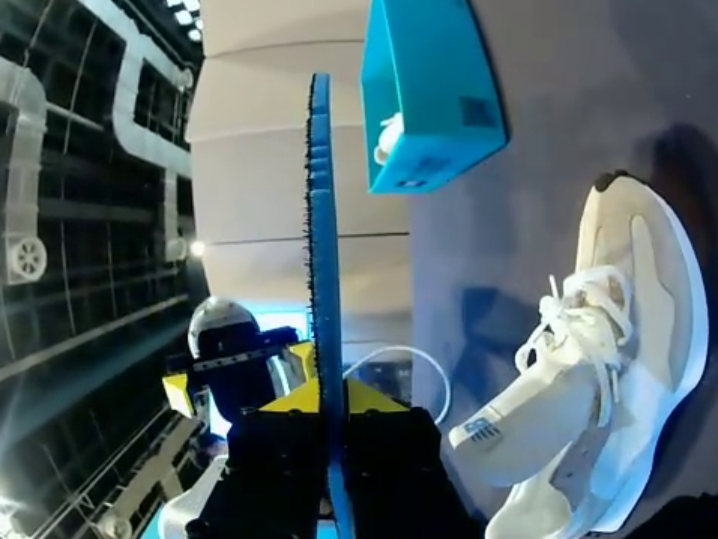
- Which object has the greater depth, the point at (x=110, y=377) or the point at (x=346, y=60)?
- The point at (x=110, y=377) is farther.
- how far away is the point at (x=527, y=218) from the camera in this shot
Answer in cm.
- Its depth is about 33 cm.
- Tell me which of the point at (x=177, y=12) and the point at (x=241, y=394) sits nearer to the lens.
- The point at (x=241, y=394), I think.
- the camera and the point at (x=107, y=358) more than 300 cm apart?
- yes
